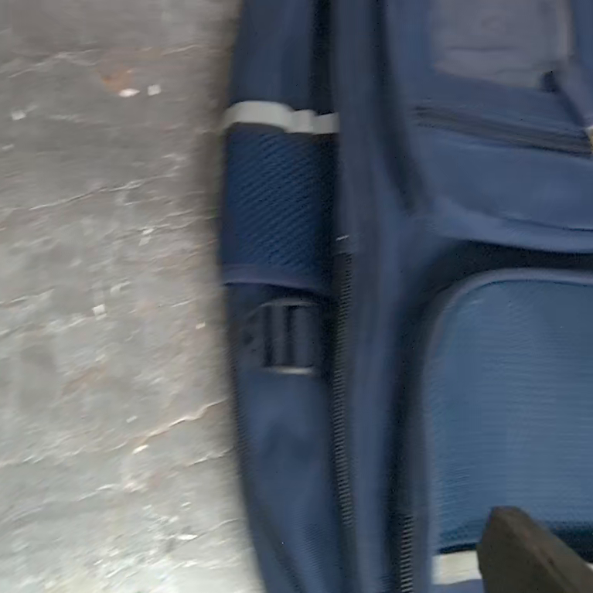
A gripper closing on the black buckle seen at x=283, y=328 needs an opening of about 0.038 m.
